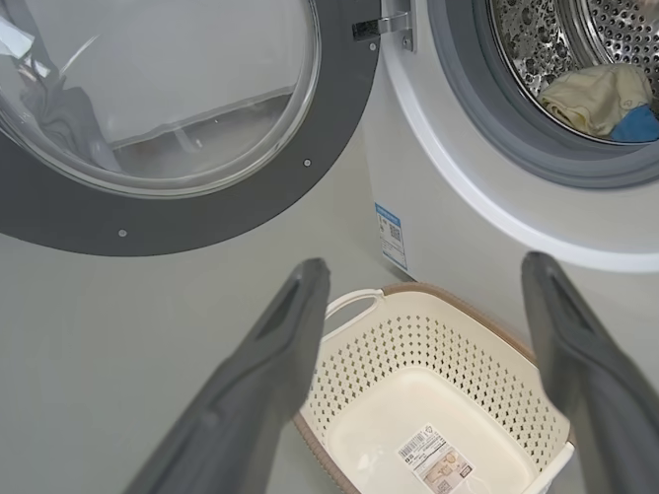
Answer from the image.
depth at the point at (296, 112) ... 52.4 centimetres
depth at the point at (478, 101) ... 49.8 centimetres
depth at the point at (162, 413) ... 72.2 centimetres
